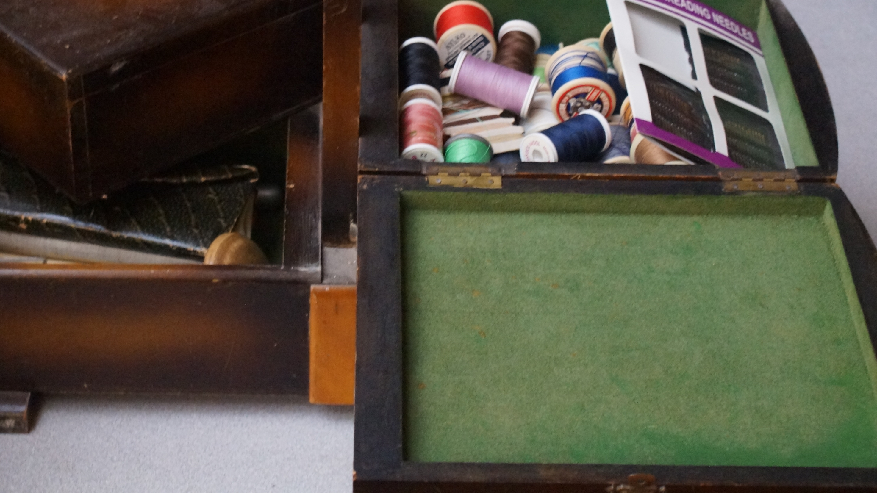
The camera sees the wooden strut at a depth of 73.0 centimetres.
The estimate for the length of the pink thread spool at (493,84) is 4.2 centimetres.
Along its longest axis, the spool of thread at (569,141) measures 4.4 centimetres.
The distance from the wooden strut at (340,36) to the pink thread spool at (493,84) is 14.6 centimetres.
